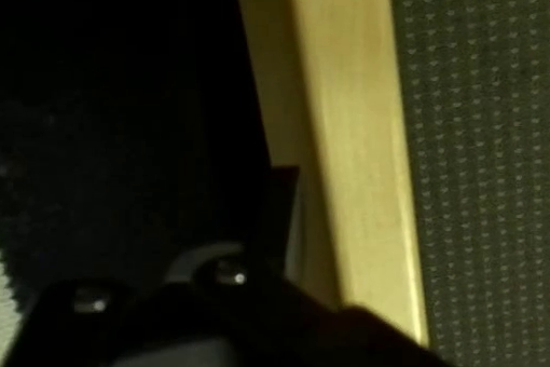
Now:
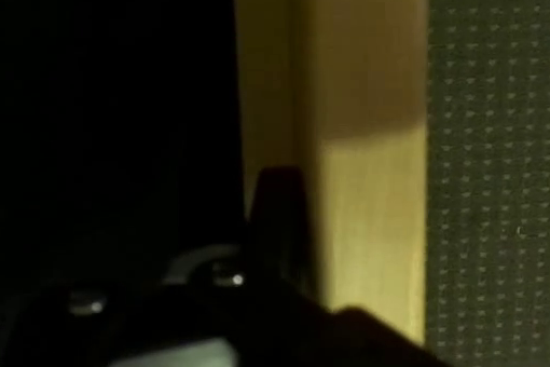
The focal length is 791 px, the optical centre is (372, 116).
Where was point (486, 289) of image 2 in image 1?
[540, 140]
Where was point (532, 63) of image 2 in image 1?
out of view
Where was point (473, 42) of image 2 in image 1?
out of view
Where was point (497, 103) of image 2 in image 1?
out of view
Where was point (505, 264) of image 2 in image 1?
out of view
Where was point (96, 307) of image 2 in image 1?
on the gripper
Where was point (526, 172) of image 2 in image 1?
out of view
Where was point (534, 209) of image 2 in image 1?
out of view
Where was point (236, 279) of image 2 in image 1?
on the gripper
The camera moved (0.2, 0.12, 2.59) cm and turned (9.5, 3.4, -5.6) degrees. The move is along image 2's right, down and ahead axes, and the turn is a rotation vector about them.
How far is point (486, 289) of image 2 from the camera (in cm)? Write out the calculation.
In image 1: (540, 140)
Lens distortion: small
Corrected for the turn = (540, 140) rotated by (-9.5, -3.4, 5.6) degrees = (485, 286)
Disparity in y = 286 − 289 = -3 px, too small to triangulate
Depth by eye ≈ 96.0 cm
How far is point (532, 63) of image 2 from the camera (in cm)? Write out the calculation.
In image 1: out of view, so can't triangulate
Depth by eye ≈ 88.8 cm
